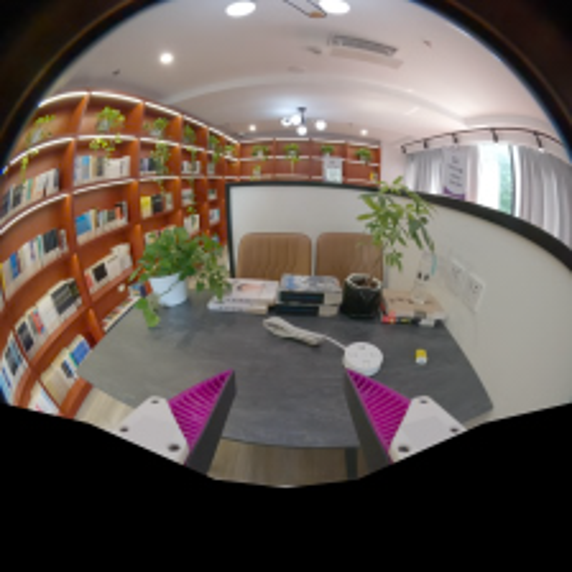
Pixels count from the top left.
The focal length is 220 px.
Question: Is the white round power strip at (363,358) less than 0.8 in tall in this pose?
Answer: no

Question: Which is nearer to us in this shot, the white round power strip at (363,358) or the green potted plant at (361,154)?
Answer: white round power strip

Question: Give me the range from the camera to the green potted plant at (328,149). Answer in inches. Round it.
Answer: 162

